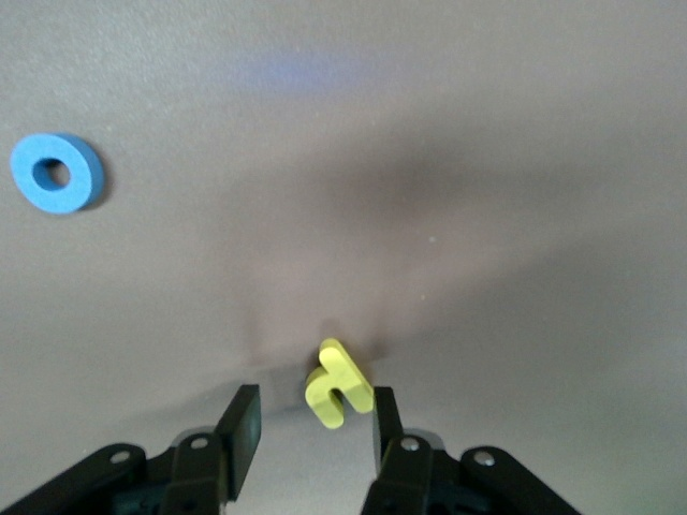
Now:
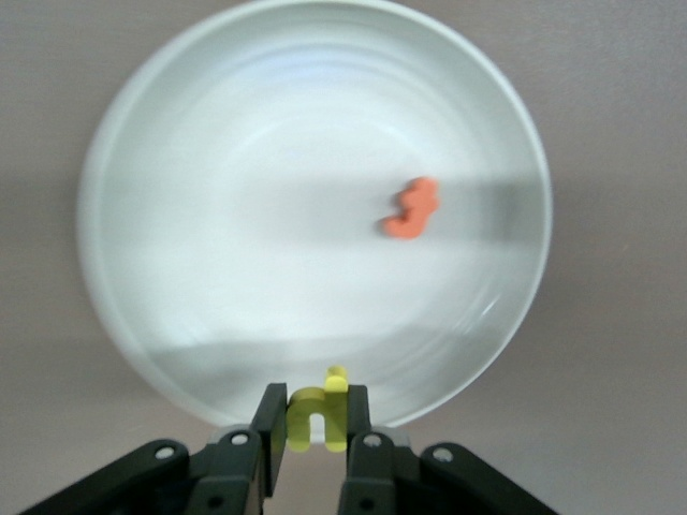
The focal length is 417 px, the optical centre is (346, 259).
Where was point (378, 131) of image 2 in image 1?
out of view
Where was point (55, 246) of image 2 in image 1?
out of view
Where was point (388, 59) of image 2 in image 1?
out of view
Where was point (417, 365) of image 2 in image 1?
out of view
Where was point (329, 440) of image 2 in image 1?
moved
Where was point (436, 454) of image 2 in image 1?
on the gripper
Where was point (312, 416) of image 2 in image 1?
moved
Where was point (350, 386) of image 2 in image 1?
on the gripper
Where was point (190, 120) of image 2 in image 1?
out of view
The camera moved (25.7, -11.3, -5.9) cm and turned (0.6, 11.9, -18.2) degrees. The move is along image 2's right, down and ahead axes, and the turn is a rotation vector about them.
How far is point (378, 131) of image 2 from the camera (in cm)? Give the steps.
Same point in image 1: out of view, so can't triangulate
Depth: about 18.5 cm
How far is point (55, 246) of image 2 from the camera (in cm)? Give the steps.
Same point in image 1: out of view, so can't triangulate
Depth: about 18.7 cm
